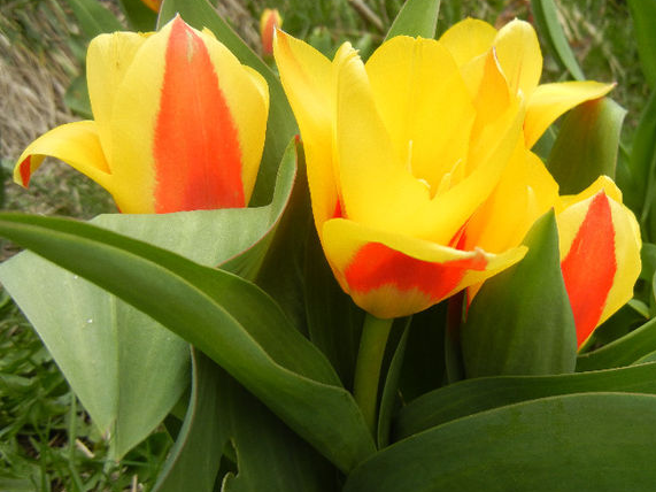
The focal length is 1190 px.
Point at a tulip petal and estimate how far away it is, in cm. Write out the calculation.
Position in the image: (402, 268)
Edge pixels: (329, 259), (519, 259)
Size in the image = 519 - 329 = 190 px
Real size ~ 5.0 cm
Depth = focal length * real size / size in the image = 1190 * 5.0 / 190 = 31.3 cm
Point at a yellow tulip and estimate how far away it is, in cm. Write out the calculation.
Position in the image: (163, 122)
Edge pixels: (23, 152), (267, 110)
Size in the image = sqrt((267 - 23)**2 + (152 - 110)**2) = 248 px
Real size ~ 6.9 cm
Depth = focal length * real size / size in the image = 1190 * 6.9 / 248 = 33.1 cm
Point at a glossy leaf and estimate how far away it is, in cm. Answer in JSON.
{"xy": [572, 469], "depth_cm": 31.8}
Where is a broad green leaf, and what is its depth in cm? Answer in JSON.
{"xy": [244, 53], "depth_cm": 38.8}
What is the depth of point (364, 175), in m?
0.30
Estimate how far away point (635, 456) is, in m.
0.31
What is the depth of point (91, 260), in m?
0.28
